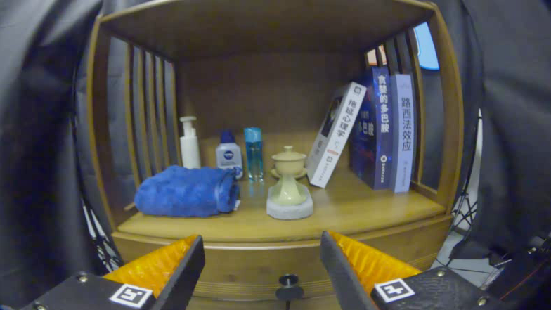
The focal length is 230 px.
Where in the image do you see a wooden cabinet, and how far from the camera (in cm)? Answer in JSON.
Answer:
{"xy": [271, 21], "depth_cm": 35.6}

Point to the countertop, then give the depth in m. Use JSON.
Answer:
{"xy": [362, 207], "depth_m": 0.357}

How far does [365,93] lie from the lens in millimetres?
443

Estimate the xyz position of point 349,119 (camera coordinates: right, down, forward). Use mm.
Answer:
(150, -80, 443)

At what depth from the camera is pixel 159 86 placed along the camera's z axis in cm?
46.4

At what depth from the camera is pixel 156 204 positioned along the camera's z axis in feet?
1.073

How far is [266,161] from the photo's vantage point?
62.8 centimetres

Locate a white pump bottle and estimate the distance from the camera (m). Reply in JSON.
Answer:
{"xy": [189, 143], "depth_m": 0.525}

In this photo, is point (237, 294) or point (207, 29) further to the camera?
point (207, 29)

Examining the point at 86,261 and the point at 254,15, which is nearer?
the point at 254,15

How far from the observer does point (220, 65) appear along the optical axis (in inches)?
22.66

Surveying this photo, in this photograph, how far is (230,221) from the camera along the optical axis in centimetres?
33.5

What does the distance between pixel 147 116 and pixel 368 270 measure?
0.480 metres

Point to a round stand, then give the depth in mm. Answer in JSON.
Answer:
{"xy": [289, 182], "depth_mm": 362}

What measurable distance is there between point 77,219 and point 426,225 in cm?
91.7

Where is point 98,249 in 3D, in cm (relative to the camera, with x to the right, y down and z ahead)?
(-66.1, 41.9, 60.4)

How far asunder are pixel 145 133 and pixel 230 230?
27.3 cm

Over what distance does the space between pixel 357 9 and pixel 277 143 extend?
43.0cm

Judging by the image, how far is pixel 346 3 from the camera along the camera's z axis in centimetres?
27.6

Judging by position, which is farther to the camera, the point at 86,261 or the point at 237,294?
the point at 86,261

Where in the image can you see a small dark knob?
(289, 286)

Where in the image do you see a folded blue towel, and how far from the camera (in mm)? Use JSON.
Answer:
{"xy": [187, 191], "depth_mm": 339}

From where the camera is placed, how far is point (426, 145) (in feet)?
2.285
